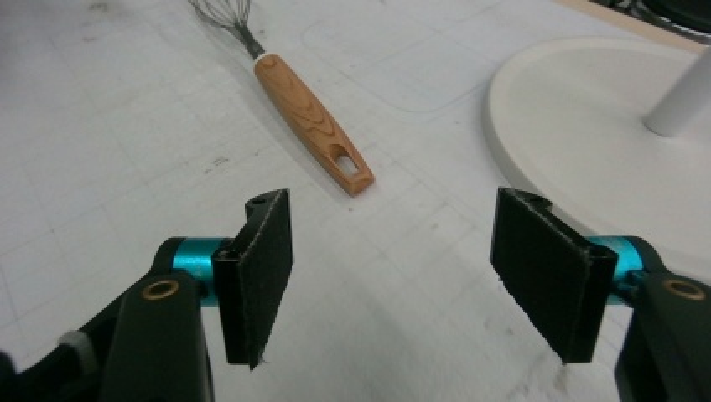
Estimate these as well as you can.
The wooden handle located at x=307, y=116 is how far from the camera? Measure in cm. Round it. Around 21 cm.
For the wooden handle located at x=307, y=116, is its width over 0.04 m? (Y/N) N
